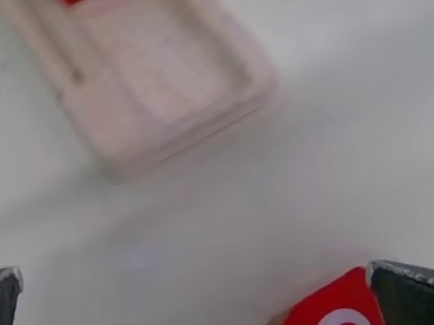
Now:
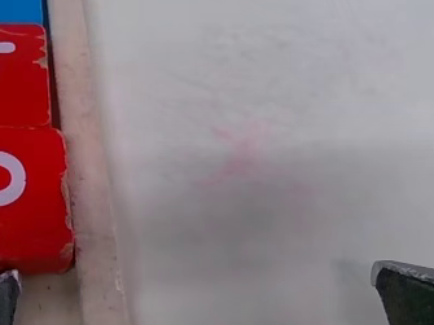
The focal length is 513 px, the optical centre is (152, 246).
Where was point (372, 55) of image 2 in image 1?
out of view
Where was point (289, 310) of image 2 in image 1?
[327, 4]
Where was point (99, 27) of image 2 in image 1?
out of view
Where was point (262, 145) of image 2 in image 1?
out of view
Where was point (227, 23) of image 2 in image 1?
out of view
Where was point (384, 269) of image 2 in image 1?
on the gripper
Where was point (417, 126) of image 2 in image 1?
out of view
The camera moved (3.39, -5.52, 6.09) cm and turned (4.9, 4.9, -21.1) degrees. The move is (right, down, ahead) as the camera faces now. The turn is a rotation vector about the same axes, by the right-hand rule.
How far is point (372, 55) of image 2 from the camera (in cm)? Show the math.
In image 1: out of view, so can't triangulate
Depth ≈ 15.0 cm
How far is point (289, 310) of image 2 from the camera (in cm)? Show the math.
In image 1: (327, 4)
Lens distortion: small
With the camera's turn undone = (327, 4) rotated by (-4.9, -4.9, 21.1) degrees = (338, 127)
Disparity in y = 127 - 310 = -183 px
Pixels from centre = 127 - 246 = -119 px
Depth = (focal length * move down - pixels from centre * move ahead) / disparity = (513 * (-5.52) - (-119) * 6.09) / (-183) = (-2831.76 - (-724.71)) / (-183) = -2107.05 / (-183) = 11.5 cm
